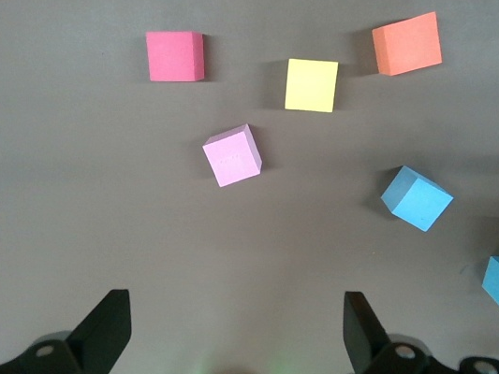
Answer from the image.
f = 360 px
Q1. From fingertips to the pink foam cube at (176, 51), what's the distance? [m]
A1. 0.371 metres from the fingertips.

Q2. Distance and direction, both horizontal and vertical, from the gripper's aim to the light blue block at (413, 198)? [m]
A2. About 0.220 metres to the right and 0.001 metres up.

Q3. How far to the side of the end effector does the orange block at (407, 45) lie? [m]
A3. I'd say 0.188 metres to the right.

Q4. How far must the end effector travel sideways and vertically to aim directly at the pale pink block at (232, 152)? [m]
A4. Translate 0.026 metres to the left and 0.063 metres up.

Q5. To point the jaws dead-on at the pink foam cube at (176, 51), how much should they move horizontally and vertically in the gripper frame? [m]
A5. The in-plane displacement from the gripper axis to the pink foam cube at (176, 51) amounts to 0.094 metres to the left and 0.190 metres up.

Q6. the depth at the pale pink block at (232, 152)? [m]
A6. About 0.489 metres from the camera.

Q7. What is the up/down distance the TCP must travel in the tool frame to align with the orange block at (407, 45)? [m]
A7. It's 0.194 metres up.

